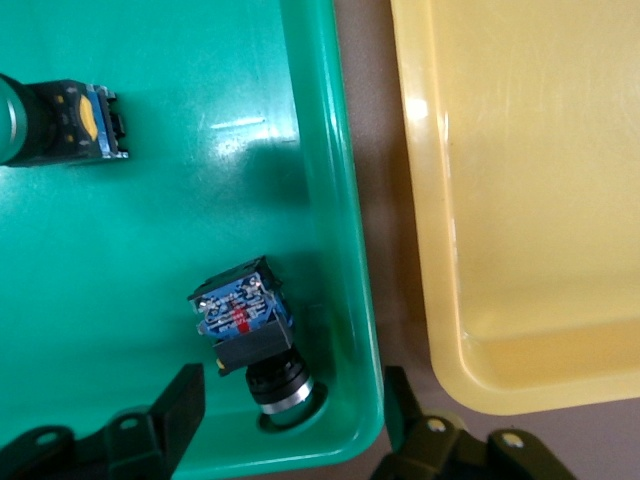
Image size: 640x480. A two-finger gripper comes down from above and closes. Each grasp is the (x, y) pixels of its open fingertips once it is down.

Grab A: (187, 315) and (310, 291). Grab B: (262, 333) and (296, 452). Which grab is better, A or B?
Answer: A

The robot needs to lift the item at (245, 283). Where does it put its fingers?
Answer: [[195, 328], [303, 285]]

